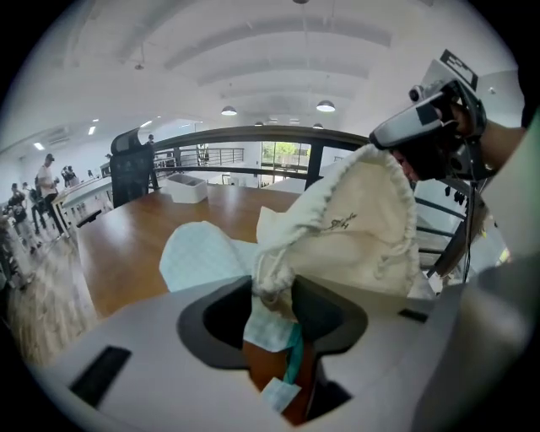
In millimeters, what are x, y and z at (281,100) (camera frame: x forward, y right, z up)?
(4068, 443, 4560)

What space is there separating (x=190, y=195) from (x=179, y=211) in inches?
2.71

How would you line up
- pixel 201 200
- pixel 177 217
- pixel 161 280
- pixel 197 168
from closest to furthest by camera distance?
pixel 161 280, pixel 177 217, pixel 201 200, pixel 197 168

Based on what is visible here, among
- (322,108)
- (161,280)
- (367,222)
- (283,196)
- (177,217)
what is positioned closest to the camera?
(367,222)

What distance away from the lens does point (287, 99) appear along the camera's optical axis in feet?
12.948

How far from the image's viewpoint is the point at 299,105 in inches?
162.61

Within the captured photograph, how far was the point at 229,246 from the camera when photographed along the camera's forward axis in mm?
158

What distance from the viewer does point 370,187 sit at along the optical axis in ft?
0.412

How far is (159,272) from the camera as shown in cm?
15.5

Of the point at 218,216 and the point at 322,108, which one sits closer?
the point at 218,216

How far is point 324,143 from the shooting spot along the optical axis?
20.50 inches

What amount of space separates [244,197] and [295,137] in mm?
373

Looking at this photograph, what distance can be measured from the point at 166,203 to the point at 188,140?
1.771ft

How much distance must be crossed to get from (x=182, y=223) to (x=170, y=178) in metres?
0.220

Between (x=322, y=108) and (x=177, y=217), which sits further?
(x=322, y=108)

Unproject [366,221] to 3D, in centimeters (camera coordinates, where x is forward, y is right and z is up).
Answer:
(12.4, 10.9, -0.8)

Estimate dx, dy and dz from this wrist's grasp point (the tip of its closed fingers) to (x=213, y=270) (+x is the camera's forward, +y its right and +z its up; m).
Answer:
(0.019, -0.071, -0.009)

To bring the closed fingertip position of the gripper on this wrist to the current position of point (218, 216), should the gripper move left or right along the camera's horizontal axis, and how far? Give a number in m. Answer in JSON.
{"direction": "left", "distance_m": 0.146}

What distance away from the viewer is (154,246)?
0.203 m

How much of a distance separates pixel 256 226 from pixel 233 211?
0.104 m

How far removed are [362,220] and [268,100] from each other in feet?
20.036

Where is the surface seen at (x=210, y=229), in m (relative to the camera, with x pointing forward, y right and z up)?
(0.162, -0.081, -0.020)

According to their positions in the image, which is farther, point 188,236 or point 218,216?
point 218,216

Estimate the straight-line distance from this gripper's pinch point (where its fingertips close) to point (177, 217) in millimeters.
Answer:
338

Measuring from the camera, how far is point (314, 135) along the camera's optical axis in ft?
1.659

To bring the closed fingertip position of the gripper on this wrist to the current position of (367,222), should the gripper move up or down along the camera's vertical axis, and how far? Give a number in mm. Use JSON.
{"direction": "up", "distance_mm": 45}

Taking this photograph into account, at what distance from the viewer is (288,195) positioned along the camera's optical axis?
50.7cm
